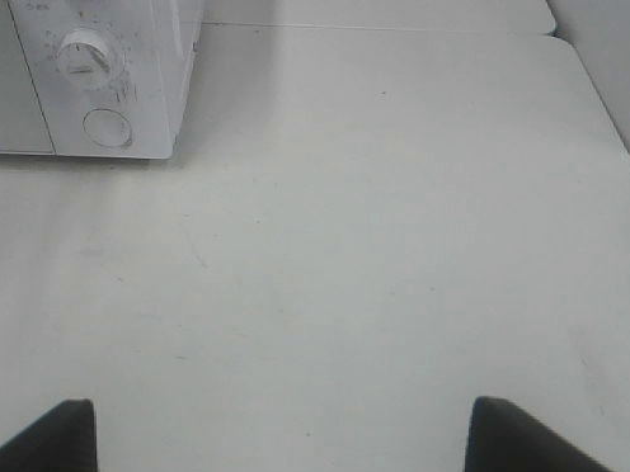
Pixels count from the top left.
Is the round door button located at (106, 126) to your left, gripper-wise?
yes

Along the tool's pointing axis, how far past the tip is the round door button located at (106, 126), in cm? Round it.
40 cm

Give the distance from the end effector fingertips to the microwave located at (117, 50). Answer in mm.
389 mm

